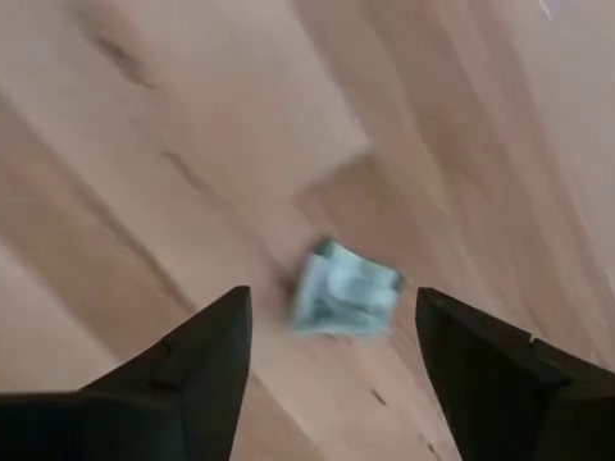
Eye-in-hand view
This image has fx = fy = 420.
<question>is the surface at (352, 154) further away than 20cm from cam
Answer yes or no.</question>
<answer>No.</answer>
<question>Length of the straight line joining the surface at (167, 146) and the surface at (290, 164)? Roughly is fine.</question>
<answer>4cm.</answer>
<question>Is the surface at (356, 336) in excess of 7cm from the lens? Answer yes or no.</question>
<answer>Yes.</answer>
